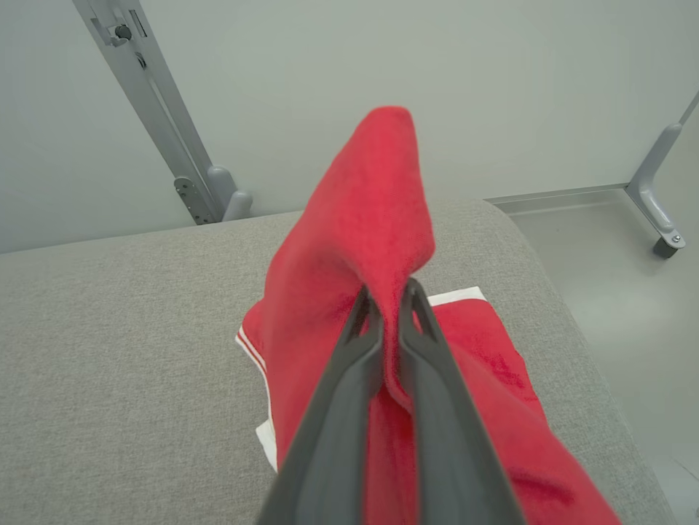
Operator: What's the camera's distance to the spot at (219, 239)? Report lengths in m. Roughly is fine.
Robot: 0.41 metres
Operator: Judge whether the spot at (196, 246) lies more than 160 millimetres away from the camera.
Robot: yes
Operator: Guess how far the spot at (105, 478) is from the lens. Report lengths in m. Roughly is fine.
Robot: 0.26 metres
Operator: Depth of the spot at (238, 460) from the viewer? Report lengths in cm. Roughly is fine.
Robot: 26 centimetres
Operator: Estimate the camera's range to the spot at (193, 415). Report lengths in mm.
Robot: 283 millimetres
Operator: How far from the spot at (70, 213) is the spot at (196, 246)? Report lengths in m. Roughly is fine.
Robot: 0.48 metres
